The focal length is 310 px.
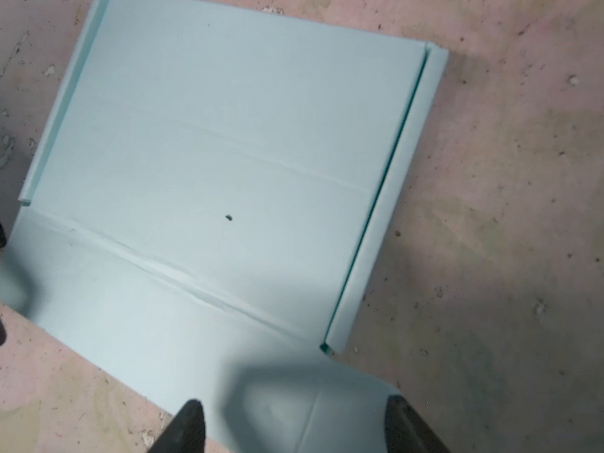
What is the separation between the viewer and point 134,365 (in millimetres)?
112

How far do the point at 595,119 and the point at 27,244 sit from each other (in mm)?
242

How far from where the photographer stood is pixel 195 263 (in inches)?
4.43

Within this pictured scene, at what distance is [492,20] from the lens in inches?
5.78

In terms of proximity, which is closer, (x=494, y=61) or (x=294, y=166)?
(x=294, y=166)

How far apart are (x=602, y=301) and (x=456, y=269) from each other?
5.2cm

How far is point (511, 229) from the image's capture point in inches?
5.23

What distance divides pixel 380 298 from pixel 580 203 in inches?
3.37

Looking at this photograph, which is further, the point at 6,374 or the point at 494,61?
the point at 6,374

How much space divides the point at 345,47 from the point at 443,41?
0.06m

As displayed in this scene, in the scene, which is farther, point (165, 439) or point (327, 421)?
point (327, 421)

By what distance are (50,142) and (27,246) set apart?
0.04m

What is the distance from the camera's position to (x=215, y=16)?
0.420 feet

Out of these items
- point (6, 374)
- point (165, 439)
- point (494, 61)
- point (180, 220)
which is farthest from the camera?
point (6, 374)

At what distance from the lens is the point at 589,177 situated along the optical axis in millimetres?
130

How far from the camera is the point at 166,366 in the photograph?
0.11 m

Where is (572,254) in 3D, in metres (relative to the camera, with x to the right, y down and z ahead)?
(0.106, 0.010, 0.127)

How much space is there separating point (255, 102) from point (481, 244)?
0.349ft

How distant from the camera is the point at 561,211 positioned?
0.427 feet

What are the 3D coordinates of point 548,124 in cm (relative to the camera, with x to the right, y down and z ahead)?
(10.2, -4.0, 13.6)

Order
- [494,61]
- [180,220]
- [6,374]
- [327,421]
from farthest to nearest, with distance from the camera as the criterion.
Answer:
[6,374], [494,61], [180,220], [327,421]

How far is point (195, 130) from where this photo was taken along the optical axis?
12.2cm

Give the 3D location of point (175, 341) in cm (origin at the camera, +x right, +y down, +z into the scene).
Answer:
(-4.5, 3.9, 10.9)
